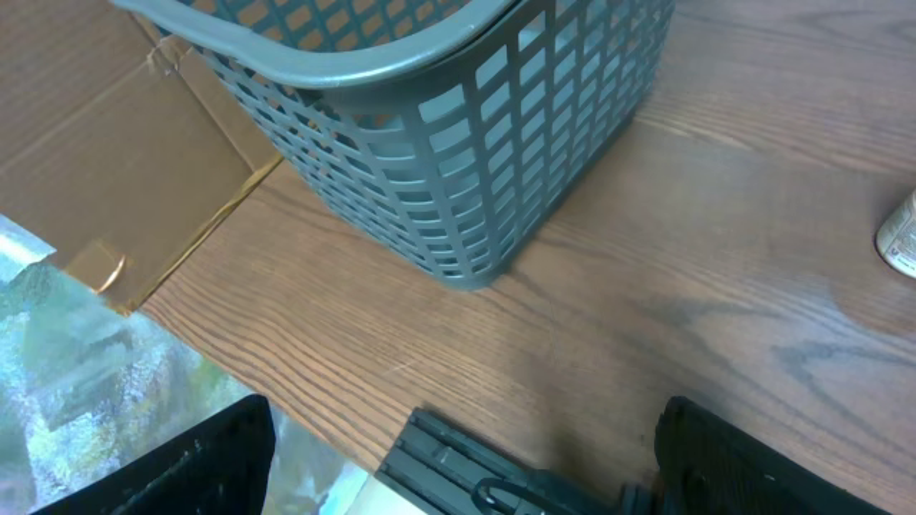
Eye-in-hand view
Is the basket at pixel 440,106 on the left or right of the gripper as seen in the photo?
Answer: left
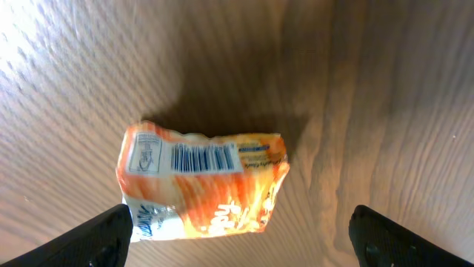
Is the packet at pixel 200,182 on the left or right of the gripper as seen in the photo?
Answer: left
